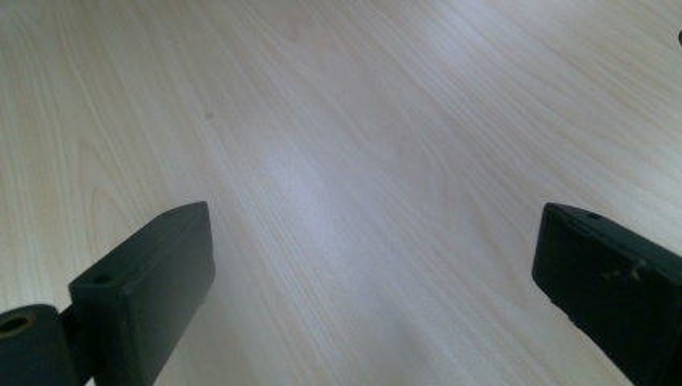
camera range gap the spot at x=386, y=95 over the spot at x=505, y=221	4.6 cm.
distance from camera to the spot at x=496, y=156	22.2 cm.
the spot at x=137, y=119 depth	23.5 cm.
